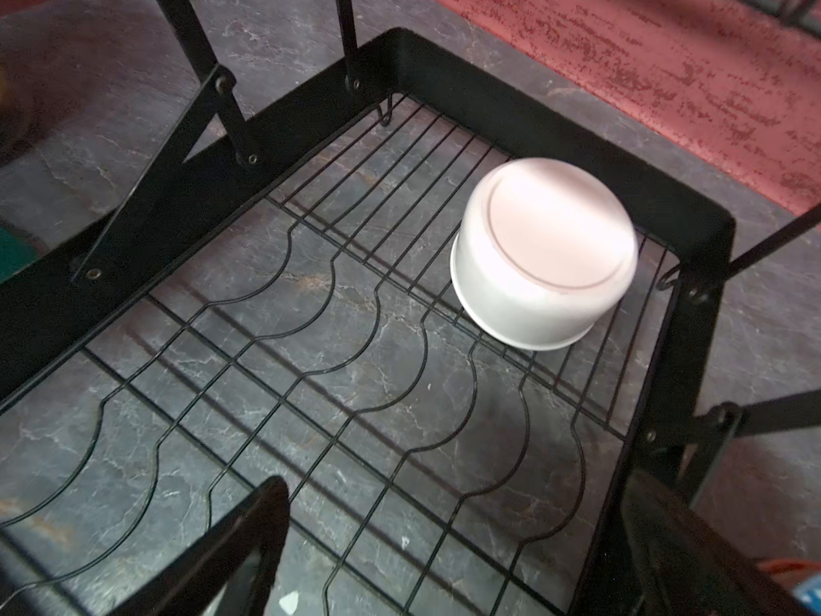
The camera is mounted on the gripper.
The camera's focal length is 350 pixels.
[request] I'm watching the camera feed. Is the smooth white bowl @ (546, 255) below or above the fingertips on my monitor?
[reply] above
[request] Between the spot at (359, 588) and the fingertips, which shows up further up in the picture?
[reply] the fingertips
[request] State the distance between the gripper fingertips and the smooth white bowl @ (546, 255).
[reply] about 0.126 m
